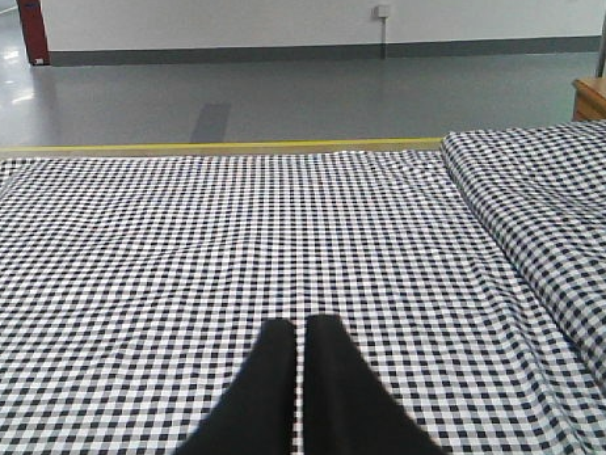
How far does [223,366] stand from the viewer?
2.681 feet

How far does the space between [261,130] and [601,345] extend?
249.9cm

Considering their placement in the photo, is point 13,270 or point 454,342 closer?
point 454,342

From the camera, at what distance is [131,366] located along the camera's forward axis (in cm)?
82.1

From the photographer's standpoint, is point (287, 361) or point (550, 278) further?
point (550, 278)

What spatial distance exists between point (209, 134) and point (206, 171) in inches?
68.38

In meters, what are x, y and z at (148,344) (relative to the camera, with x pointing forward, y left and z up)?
(0.861, 0.202, -0.153)

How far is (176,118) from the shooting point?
3329 mm

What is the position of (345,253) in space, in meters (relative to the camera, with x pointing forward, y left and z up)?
(1.069, -0.069, -0.044)

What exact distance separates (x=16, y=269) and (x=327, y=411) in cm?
107.1

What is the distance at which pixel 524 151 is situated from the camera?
51.07 inches

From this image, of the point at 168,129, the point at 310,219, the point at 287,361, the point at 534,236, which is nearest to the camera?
the point at 287,361

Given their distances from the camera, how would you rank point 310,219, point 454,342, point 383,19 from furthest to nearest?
point 383,19
point 310,219
point 454,342

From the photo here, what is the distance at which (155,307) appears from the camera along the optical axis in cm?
93.8

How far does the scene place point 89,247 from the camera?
1110 millimetres

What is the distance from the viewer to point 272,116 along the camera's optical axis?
3.317m

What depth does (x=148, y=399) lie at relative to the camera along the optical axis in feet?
2.516

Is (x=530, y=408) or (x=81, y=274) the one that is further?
(x=81, y=274)

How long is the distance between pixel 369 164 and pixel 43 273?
0.706 m

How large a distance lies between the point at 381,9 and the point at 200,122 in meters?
1.700

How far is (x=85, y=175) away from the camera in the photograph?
141.1 centimetres

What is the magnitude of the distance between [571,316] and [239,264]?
1.610ft

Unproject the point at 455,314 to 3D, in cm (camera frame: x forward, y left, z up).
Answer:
(90.8, -21.0, -12.0)
